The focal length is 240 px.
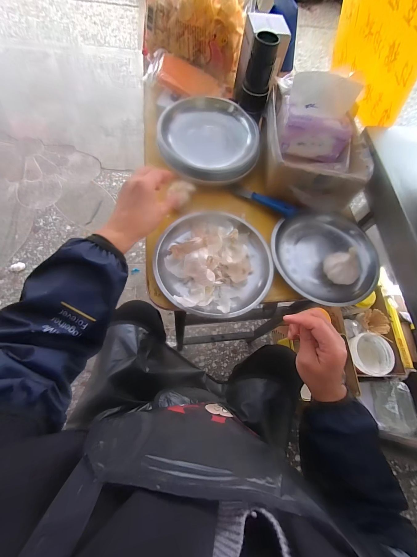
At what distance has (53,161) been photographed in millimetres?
1308

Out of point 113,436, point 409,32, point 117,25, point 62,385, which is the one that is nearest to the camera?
point 113,436

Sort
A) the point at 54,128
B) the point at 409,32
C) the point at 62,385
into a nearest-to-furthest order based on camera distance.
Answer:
1. the point at 62,385
2. the point at 409,32
3. the point at 54,128

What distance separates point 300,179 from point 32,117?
1736mm

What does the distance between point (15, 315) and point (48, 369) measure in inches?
2.86

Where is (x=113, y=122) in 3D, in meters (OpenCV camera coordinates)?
(-0.563, -0.917, 1.419)

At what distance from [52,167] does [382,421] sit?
1789 millimetres

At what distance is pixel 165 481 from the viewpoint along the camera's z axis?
0.607ft

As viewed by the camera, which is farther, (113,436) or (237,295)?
(237,295)

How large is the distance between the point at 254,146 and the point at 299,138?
7.9cm

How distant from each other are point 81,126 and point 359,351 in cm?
179.2

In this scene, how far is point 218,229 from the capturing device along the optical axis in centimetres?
41.6

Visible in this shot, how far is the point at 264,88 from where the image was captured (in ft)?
1.501

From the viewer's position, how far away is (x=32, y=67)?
155.2 cm

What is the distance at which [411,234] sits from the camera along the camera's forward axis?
33.0cm

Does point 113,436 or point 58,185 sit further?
point 58,185

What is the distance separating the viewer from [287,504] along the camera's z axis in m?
0.191

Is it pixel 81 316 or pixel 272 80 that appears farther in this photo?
pixel 272 80

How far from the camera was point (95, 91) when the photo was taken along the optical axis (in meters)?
1.517

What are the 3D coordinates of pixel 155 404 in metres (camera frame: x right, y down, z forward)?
(-0.095, 0.228, 0.437)

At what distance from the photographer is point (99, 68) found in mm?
1613

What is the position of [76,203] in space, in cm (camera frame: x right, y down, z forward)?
(-67.3, -38.0, 122.3)

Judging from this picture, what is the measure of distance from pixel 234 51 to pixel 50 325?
64.3cm
